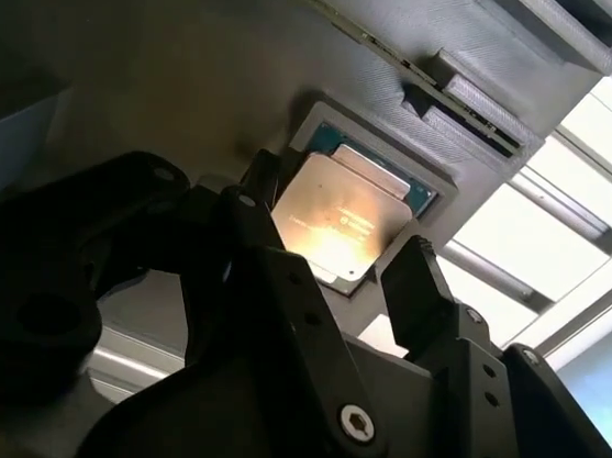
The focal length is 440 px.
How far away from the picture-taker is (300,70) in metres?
0.138

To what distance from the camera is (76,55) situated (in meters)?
0.136

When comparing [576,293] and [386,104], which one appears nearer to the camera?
[386,104]

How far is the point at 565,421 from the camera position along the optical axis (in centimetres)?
8.9

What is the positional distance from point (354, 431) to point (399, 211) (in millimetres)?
96

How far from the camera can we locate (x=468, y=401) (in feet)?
0.257

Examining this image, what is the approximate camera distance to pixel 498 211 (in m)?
0.171

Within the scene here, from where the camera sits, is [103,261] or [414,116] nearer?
[103,261]

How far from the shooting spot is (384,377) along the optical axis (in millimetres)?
84

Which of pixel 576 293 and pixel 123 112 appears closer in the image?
pixel 123 112

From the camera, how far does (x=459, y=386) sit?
0.084 metres

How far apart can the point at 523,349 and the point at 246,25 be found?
4.75 inches

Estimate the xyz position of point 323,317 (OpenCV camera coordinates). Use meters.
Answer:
(0.003, 0.017, 0.081)

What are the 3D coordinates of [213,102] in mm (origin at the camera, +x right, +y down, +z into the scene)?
(-30, -41, 143)

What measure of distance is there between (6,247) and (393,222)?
4.36 inches

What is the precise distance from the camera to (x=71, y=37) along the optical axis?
0.134 m
